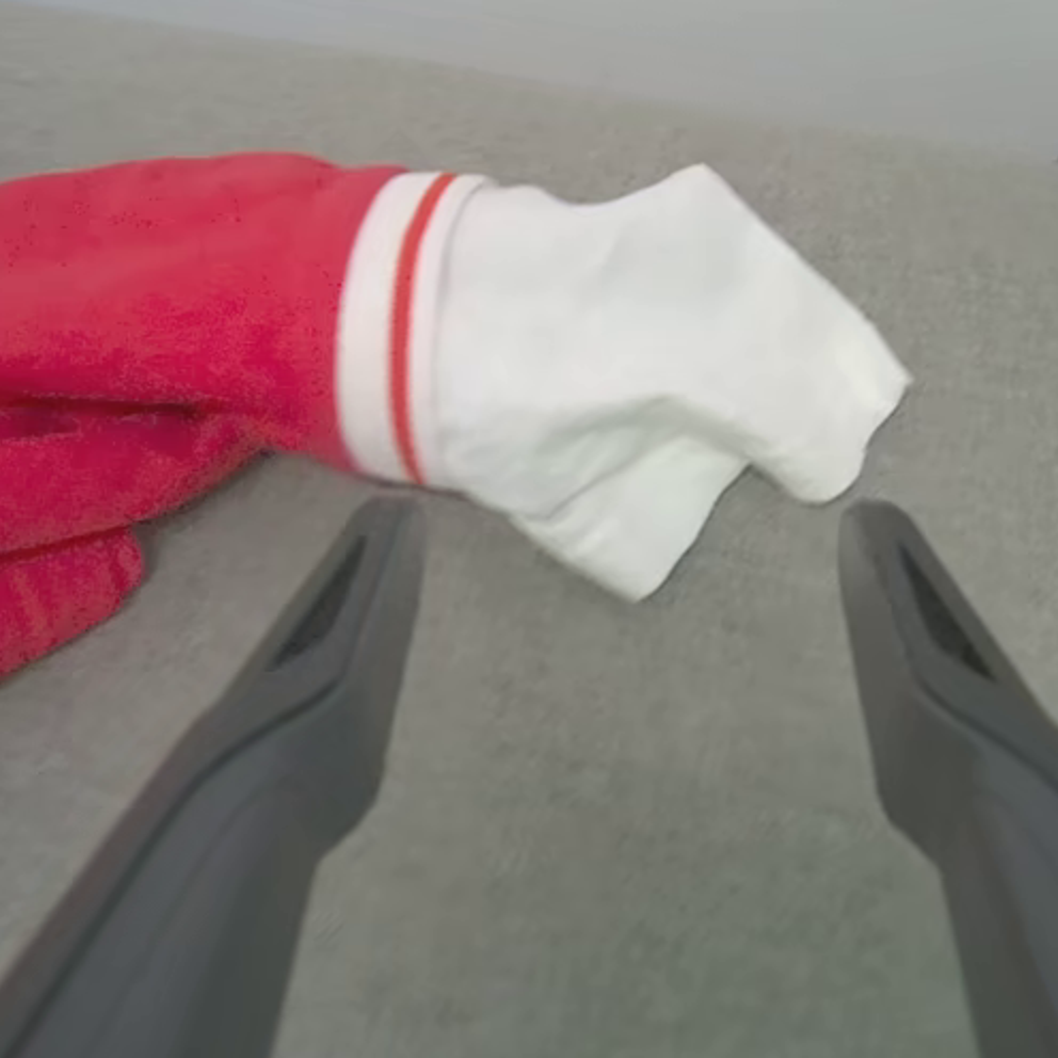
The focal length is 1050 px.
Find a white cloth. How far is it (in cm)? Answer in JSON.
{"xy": [662, 361], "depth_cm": 20.8}
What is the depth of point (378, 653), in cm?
8.7
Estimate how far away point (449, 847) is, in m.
0.186
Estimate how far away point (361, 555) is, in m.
0.096
